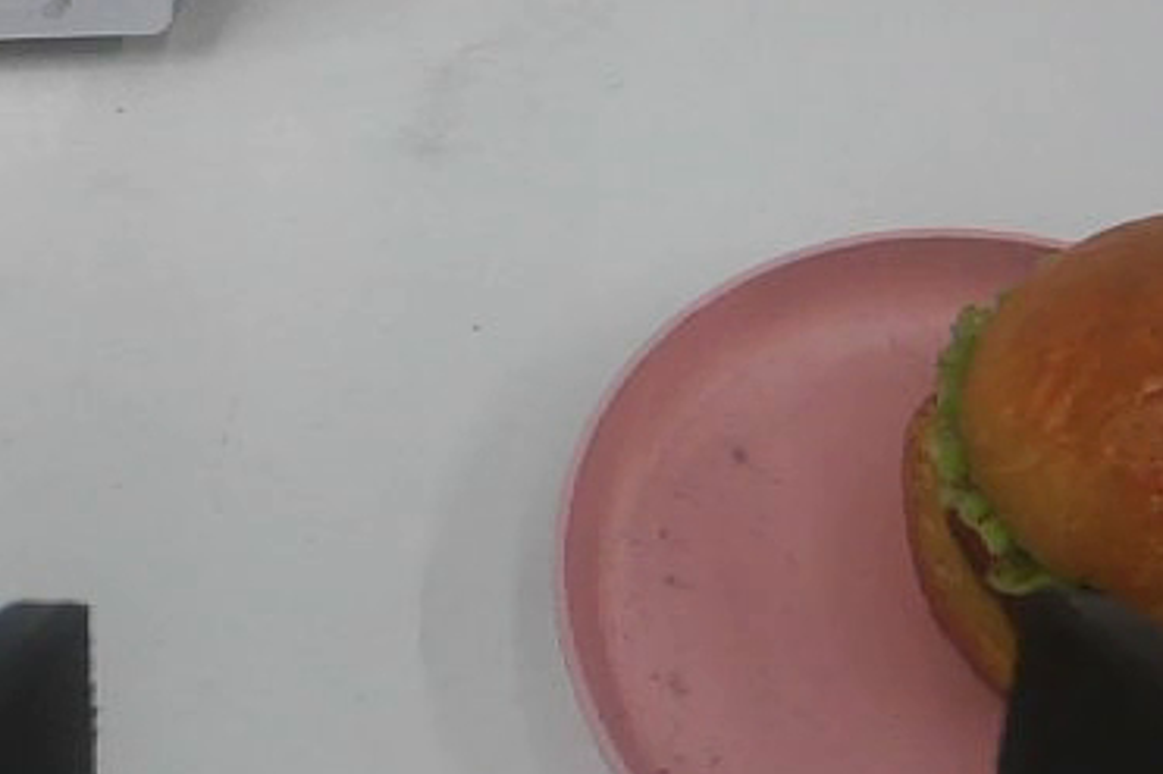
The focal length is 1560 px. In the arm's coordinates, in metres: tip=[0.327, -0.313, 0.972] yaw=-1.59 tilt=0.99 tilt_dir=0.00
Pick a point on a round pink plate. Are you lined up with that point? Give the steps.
Round pink plate: pixel (753, 643)
Going straight down, the gripper lands: below the picture
Gap right in the picture ≈ 0.047 m
Gap up in the picture ≈ 0.108 m
Picture right, in the arm's axes = (cos(yaw), sin(yaw)) = (cos(-1.59), sin(-1.59)) = (-0.019, -1.000)
Picture up, in the arm's axes = (-sin(yaw), cos(yaw)) = (1.000, -0.019)
Move = gap right * picture right + gap up * picture up = 0.047 * (-0.019, -1.000) + 0.108 * (1.000, -0.019) = (0.107, -0.049) m
Target = tip + move = (0.327, -0.313) + (0.107, -0.049) = (0.434, -0.362) m
Distance to move = sqrt(0.107^2 + (-0.049)^2) = 0.118 m
Lined up (within 0.02 m)? 0.118 >= 0.02, so no
